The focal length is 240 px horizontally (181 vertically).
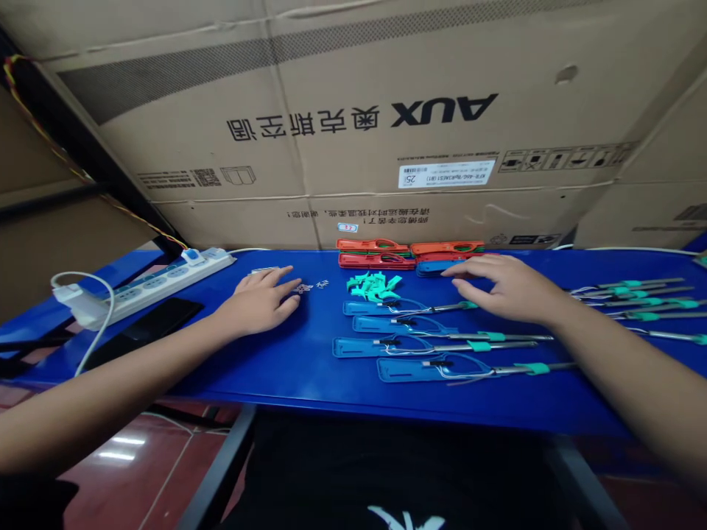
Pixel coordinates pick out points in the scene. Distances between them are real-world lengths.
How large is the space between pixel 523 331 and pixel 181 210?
692mm

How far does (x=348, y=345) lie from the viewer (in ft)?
1.082

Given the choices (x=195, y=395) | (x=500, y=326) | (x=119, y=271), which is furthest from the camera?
(x=119, y=271)

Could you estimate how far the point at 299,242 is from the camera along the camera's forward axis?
0.556 m

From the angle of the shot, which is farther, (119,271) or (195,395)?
(119,271)

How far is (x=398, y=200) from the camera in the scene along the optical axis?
0.447 metres

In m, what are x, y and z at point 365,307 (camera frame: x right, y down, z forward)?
(0.019, 0.093, 0.391)

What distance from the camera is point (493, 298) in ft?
0.929

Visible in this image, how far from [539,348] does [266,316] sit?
36.0cm

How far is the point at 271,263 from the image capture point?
1.757 feet

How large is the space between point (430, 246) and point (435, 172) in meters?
0.185

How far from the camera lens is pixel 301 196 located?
45.4 cm

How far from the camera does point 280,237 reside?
21.73 inches

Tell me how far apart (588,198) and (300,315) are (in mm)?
565

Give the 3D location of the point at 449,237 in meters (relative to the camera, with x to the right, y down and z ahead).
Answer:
(0.205, -0.078, 0.518)

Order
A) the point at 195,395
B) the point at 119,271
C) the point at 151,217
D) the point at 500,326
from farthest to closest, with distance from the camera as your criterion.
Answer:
the point at 119,271
the point at 151,217
the point at 500,326
the point at 195,395

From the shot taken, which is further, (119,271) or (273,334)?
(119,271)

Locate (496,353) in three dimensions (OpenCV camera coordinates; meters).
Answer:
(0.183, 0.151, 0.316)

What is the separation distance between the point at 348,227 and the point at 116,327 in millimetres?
474

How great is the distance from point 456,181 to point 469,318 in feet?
0.969

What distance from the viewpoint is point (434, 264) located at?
1.501ft

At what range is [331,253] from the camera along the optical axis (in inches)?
22.09
